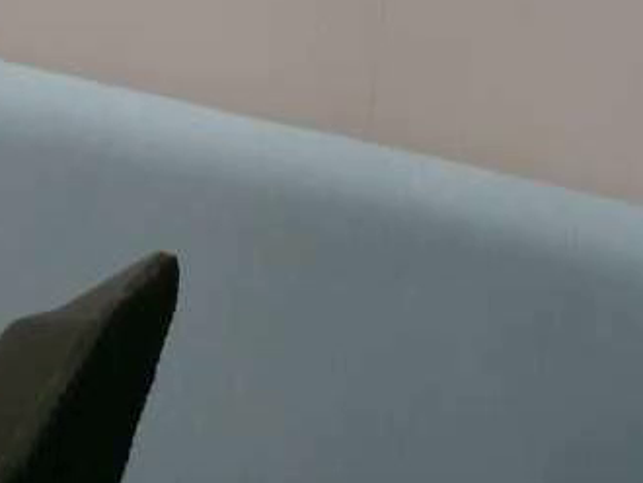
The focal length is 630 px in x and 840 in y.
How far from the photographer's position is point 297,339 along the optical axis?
0.306 metres

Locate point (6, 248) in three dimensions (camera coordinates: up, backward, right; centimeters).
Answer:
(-0.3, -30.2, -14.3)

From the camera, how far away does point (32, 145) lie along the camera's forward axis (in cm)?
29.9

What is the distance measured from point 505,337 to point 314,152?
115 mm

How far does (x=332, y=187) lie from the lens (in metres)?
0.298

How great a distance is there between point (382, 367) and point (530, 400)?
3.00 inches

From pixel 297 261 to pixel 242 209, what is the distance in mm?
31

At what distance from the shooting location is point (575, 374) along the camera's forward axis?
12.02 inches

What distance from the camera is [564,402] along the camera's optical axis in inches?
12.12

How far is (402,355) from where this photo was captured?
1.006 ft

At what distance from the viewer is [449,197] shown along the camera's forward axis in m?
0.300

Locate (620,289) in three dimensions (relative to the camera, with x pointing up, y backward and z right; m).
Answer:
(-0.018, -0.300, 0.148)

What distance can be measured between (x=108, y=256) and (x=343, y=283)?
0.109m

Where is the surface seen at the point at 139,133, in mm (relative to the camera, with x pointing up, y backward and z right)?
(37, -300, -82)

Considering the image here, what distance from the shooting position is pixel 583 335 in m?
0.303

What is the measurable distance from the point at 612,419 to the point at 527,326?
61 millimetres

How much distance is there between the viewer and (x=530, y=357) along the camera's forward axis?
0.999 feet
